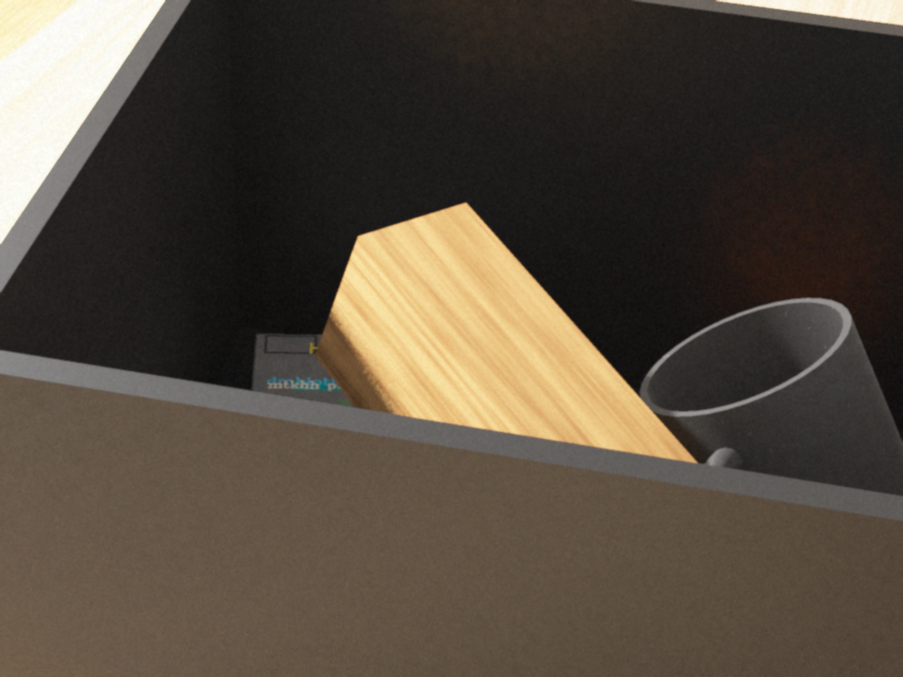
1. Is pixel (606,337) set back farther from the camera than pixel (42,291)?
Yes
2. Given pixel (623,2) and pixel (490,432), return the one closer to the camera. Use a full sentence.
In this photo, of pixel (623,2) and pixel (490,432), the one closer to the camera is pixel (490,432).
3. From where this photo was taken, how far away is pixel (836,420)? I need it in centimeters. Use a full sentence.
From the viewpoint of this photo, pixel (836,420) is 56.9 centimeters away.
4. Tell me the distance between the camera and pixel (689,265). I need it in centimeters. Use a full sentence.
The picture puts pixel (689,265) at a depth of 77.5 centimeters.
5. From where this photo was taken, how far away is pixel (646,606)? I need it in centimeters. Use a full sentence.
The distance between the camera and pixel (646,606) comes out to 50.3 centimeters.
